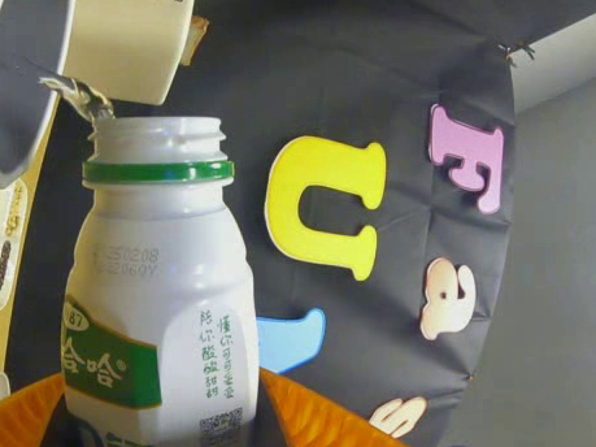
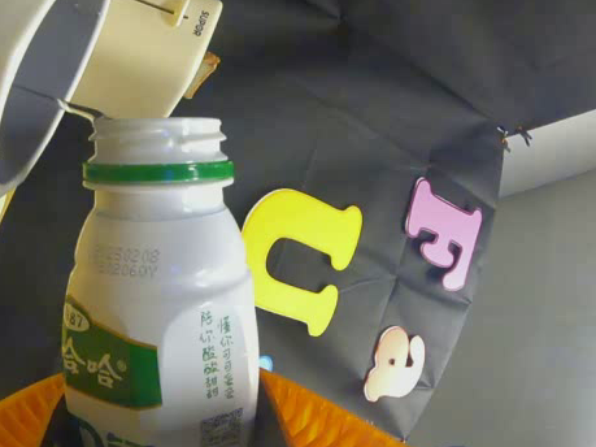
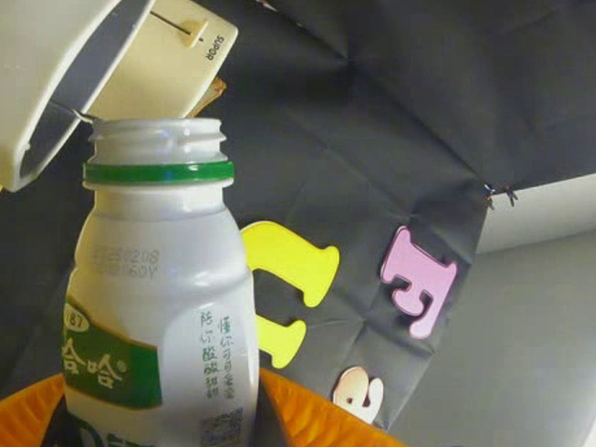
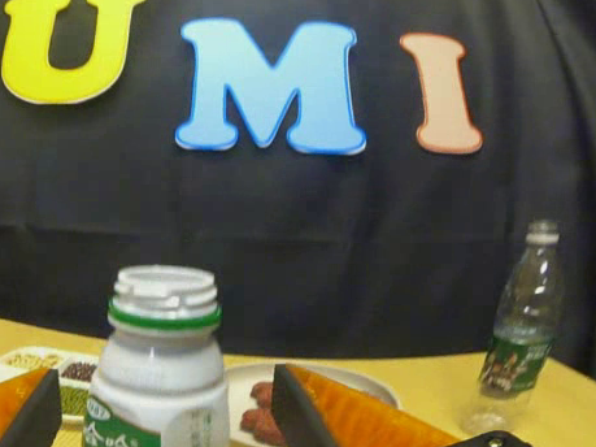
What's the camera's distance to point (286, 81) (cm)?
78.9 cm

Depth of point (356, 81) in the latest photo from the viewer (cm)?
80.9 cm

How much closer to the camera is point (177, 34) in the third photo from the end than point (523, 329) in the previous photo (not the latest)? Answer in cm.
154.4 cm

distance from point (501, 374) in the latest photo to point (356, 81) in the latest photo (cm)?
67.2 cm

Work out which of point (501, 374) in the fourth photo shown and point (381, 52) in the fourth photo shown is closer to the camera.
point (501, 374) in the fourth photo shown

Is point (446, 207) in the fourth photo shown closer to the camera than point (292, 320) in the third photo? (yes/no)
yes

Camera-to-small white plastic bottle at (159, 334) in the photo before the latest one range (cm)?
9.2 cm

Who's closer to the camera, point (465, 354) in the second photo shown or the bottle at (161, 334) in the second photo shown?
the bottle at (161, 334) in the second photo shown

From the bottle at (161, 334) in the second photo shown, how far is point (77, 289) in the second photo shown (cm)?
2.6 cm

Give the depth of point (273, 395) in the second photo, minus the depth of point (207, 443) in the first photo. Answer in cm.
2.0 cm

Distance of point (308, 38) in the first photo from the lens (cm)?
105.6 cm

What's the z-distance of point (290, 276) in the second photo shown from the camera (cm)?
101.7 cm

